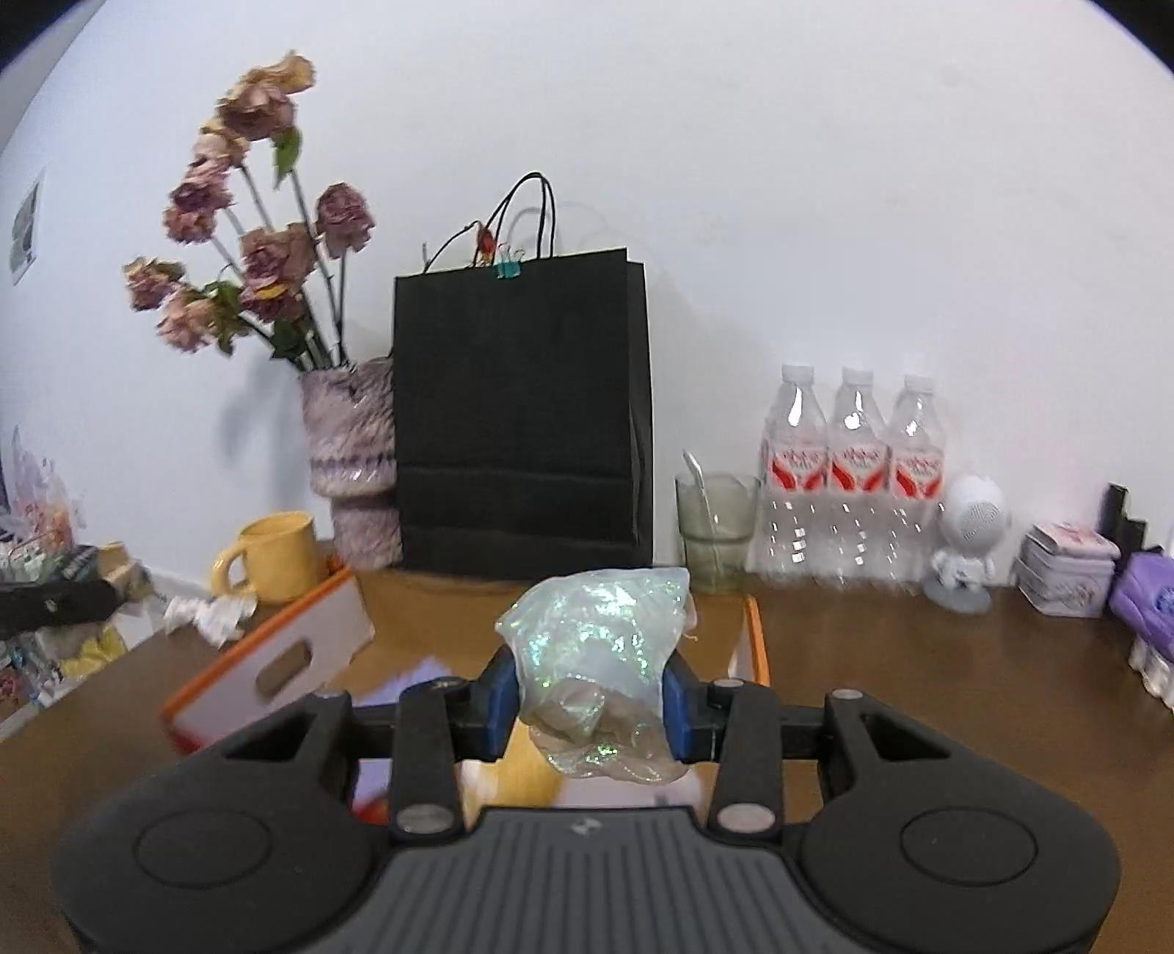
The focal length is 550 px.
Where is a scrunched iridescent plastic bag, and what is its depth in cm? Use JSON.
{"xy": [602, 639], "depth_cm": 12.5}
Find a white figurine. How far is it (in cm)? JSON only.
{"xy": [965, 544], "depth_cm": 45.8}
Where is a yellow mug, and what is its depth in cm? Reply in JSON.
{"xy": [276, 558], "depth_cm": 52.0}
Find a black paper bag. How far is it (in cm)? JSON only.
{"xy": [522, 419], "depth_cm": 49.6}
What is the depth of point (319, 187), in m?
0.577
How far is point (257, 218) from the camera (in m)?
0.614
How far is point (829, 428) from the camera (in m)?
0.488
